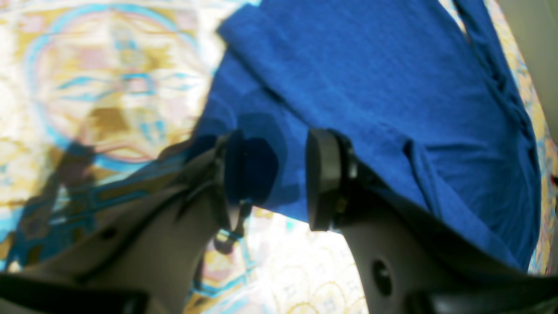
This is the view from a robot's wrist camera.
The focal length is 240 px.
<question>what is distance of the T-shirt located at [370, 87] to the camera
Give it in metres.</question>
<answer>0.227</answer>
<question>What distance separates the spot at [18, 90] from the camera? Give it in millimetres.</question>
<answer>99</answer>
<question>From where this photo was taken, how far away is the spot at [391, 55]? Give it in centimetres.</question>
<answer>25.1</answer>
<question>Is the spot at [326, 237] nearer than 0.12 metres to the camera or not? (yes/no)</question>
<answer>no</answer>
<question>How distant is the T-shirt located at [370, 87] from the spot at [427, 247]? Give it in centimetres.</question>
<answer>20.0</answer>
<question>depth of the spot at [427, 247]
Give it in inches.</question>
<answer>2.2</answer>
